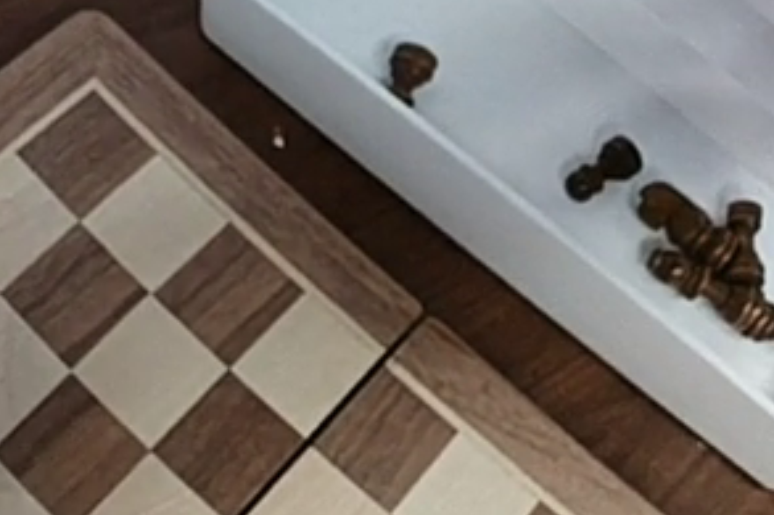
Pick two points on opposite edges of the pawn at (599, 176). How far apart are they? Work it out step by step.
Actual span ~ 2.8 cm
Edge pixels: (574, 200), (633, 147)
Span in pixels = sqrt((633 - 574)**2 + (200 - 147)**2) = 79 px
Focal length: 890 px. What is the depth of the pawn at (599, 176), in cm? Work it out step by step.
Distance = focal length * actual span / span in pixels = 890 * 2.8 / 79 = 31.5 cm
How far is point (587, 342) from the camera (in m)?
0.288
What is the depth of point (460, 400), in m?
0.244
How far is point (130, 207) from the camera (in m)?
0.235
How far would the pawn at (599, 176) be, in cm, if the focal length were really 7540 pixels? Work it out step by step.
Distance = focal length * actual span / span in pixels = 7540 * 2.8 / 79 = 267.2 cm
